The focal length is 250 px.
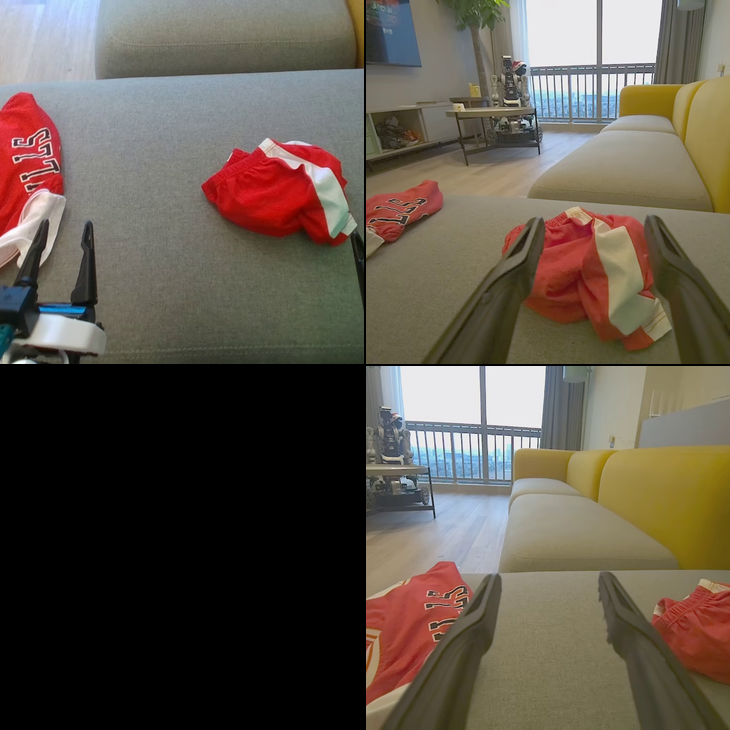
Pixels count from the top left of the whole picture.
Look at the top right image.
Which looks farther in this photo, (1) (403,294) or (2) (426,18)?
(2) (426,18)

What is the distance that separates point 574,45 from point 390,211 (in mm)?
4185

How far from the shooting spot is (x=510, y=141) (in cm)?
317.6

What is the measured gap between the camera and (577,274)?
23.1cm

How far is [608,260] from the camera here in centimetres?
21.6

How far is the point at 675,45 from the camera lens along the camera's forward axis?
317.7cm

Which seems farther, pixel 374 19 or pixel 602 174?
pixel 374 19

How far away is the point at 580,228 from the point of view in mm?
274

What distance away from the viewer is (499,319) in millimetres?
68

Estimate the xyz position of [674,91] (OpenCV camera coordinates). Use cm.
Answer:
(134.9, -97.0, 255.0)

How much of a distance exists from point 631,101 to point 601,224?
9.631ft

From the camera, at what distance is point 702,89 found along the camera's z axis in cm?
122.1

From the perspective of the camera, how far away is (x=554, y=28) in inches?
159.93

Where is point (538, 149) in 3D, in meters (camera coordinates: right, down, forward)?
(-0.089, -0.338, 2.753)

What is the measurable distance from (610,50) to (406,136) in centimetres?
296.7

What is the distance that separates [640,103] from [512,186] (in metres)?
1.864

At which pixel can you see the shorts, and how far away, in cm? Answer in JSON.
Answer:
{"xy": [570, 273], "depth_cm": 23.1}
